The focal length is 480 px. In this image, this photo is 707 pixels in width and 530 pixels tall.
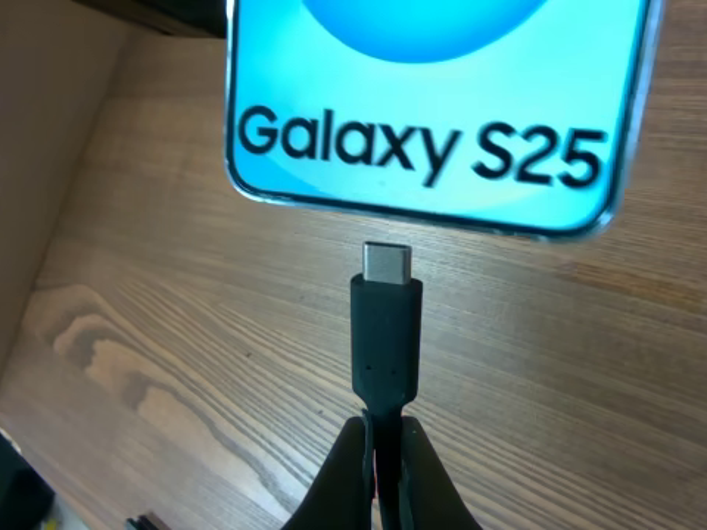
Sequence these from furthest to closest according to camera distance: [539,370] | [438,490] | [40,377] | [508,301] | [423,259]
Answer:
1. [40,377]
2. [423,259]
3. [508,301]
4. [539,370]
5. [438,490]

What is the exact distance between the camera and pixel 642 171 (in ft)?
1.034

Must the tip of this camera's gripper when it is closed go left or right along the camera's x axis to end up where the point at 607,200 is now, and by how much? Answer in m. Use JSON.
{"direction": "right", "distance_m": 0.029}

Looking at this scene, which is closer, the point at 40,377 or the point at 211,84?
the point at 211,84

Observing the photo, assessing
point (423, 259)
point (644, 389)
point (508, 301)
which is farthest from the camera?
point (423, 259)

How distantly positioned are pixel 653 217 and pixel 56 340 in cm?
73.5

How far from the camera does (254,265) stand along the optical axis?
1.654 ft

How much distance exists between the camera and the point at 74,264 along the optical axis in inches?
27.89

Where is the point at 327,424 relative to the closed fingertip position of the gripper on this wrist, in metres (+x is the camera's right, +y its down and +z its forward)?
(-0.027, 0.102, 0.316)

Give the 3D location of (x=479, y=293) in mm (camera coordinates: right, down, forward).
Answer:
(97, 22, 361)

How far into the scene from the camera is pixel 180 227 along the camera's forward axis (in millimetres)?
589

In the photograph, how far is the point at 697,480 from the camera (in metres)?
0.262

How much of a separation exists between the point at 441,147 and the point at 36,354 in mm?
807

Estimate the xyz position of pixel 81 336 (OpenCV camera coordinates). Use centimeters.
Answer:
(-36.0, 9.5, 65.6)

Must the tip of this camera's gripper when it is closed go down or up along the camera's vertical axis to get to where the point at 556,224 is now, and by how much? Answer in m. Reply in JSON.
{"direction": "up", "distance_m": 0.040}

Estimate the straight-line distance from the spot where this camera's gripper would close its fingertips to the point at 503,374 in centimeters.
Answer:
26.7

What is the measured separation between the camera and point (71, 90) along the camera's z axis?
0.735 metres

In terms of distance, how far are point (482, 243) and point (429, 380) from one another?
114 mm

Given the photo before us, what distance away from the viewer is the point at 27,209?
730 millimetres

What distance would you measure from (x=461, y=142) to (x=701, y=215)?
30.4 centimetres

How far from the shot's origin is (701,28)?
0.314m

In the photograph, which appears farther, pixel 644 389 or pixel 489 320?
pixel 489 320

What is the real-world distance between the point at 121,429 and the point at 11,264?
0.345 metres

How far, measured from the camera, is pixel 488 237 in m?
0.367

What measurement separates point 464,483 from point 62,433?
0.539 metres

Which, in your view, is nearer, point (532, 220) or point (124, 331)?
point (532, 220)

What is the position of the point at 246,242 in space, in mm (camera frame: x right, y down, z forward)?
(-113, -24, 518)
